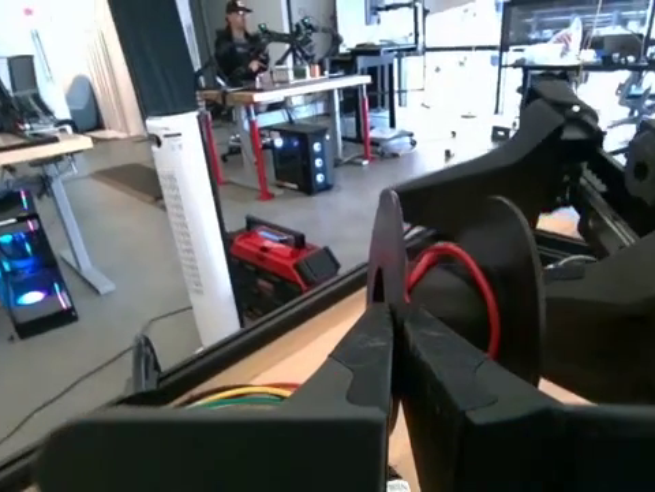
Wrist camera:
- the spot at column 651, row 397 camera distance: 0.115 m
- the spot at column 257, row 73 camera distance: 3.769 m
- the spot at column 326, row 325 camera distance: 0.491 m
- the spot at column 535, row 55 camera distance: 4.336 m
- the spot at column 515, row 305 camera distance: 0.119 m
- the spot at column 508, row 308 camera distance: 0.121 m
